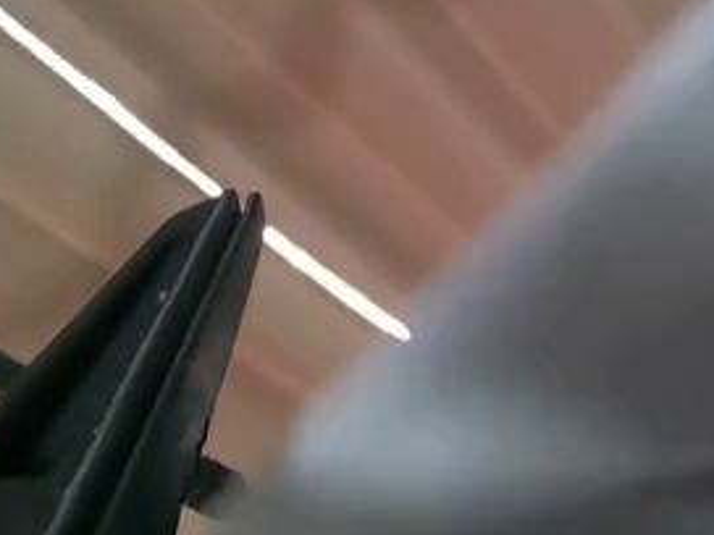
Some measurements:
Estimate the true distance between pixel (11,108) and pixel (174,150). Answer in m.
0.111 m
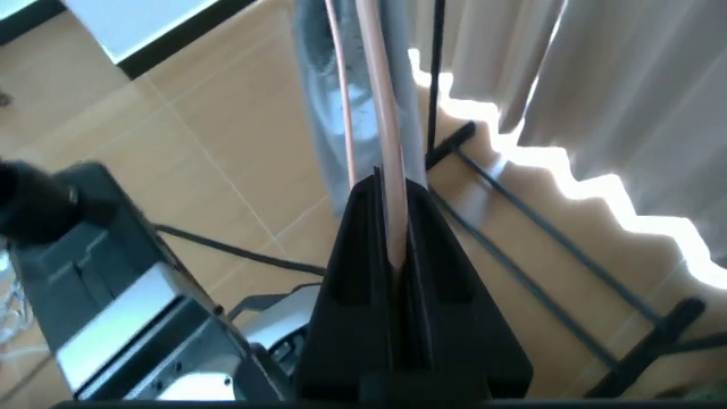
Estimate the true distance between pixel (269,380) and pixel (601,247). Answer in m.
0.959 m
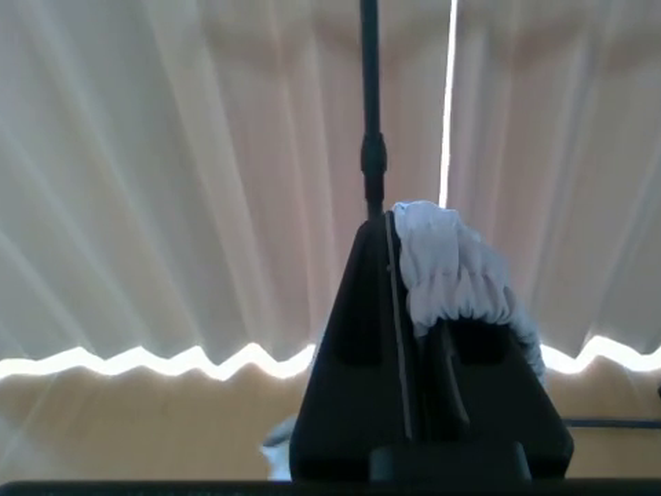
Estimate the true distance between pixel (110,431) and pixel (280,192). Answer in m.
0.856 m
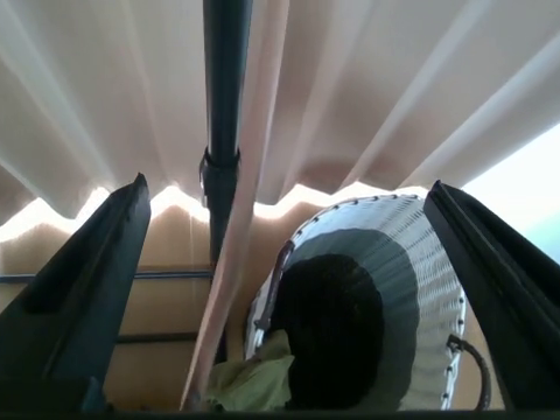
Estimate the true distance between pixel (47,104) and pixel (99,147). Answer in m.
0.156 m
